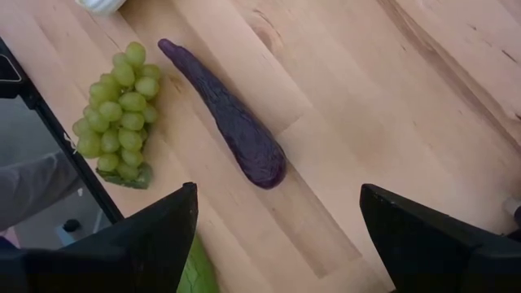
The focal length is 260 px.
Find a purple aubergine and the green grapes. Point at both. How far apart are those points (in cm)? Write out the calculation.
Purple aubergine: at (232, 122), depth ≈ 21.4 cm
Green grapes: at (114, 110), depth ≈ 22.7 cm
Difference in the image plane ≈ 10.5 cm
Depth difference = 22.7 - 21.4 = 1.3 cm
Total distance = √(difference in the image plane² + depth difference²) = √(10.5² + 1.3²) = 10.6 cm
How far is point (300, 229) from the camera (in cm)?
24.2
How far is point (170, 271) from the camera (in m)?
0.080
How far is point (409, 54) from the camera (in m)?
0.199
